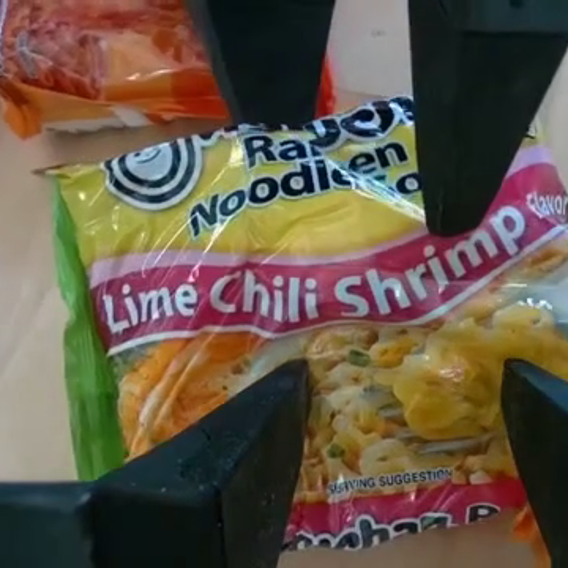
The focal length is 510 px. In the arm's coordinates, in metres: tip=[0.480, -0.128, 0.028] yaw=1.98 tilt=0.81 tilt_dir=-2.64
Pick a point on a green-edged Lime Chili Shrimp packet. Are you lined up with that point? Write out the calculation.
Green-edged Lime Chili Shrimp packet: pixel (351, 316)
Going straight down, the gripper lands at: (402, 385)
Gap right in the picture ≈ -0.011 m
Gap up in the picture ≈ 0.015 m
Picture right, in the arm's axes = (cos(yaw), sin(yaw)) = (cos(1.98), sin(1.98)) = (-0.398, 0.917)
Picture up, in the arm's axes = (-sin(yaw), cos(yaw)) = (-0.917, -0.398)
Move = gap right × picture right + gap up × picture up = -0.011 × (-0.398, 0.917) + 0.015 × (-0.917, -0.398) = (-0.009, -0.016) m
Goal = tip + move = (0.480, -0.128) + (-0.009, -0.016) = (0.471, -0.144) m
Length of the move = √((-0.009)² + (-0.016)²) = 0.018 m
Lined up (within 0.02 m)? 0.018 < 0.02, so yes
